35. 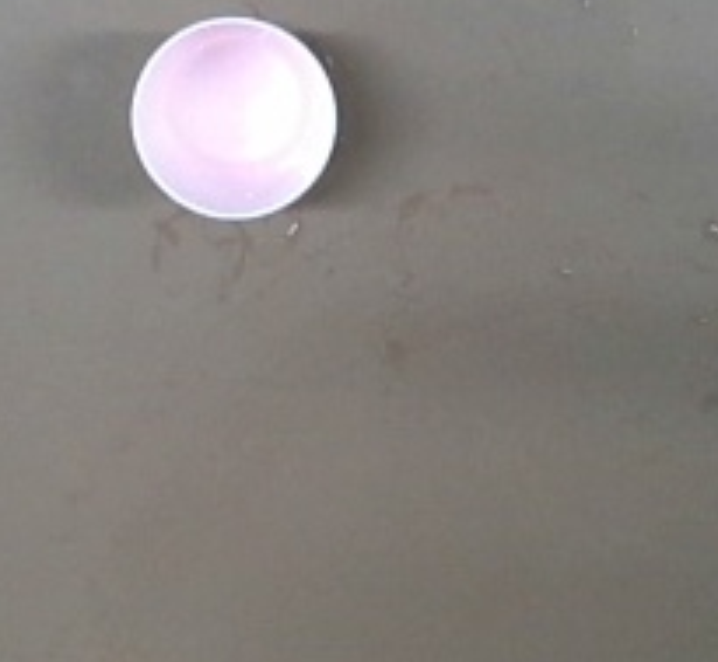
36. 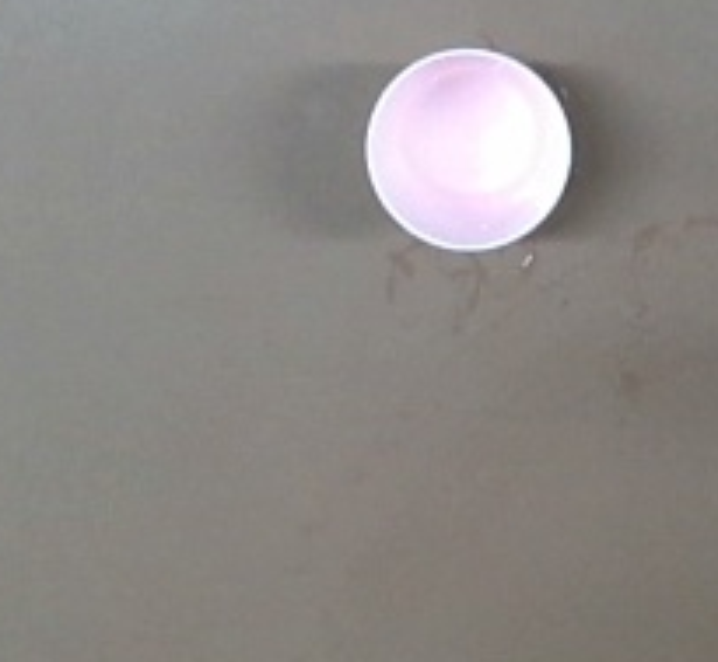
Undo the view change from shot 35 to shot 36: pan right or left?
right
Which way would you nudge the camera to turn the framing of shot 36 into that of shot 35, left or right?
right
